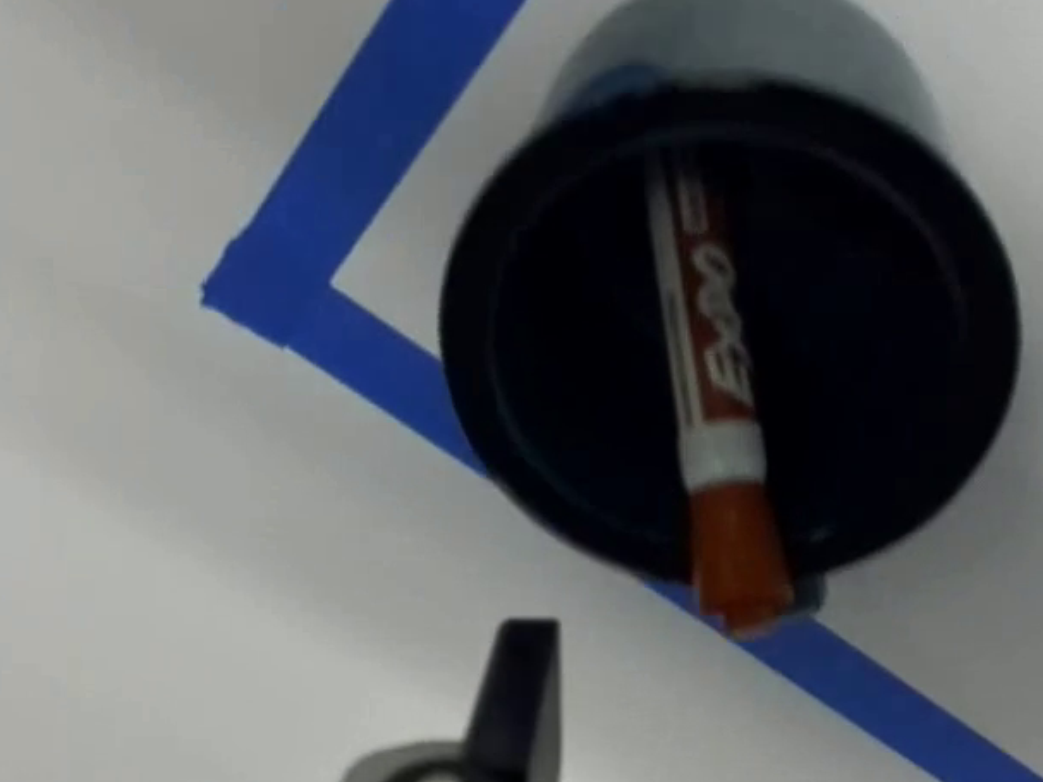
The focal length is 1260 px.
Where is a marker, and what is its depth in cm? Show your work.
Position in the image: (713, 349)
Opposite edges: (665, 171), (752, 633)
Apparent size = √((752 − 665)² + (633 − 171)²) = 470 px
Physical size ≈ 9.3 cm
Depth = focal length × physical size ÷ apparent size = 1260 × 9.3 ÷ 470 = 24.9 cm
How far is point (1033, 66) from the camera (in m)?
0.279
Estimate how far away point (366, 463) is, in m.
0.354
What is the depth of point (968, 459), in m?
0.235
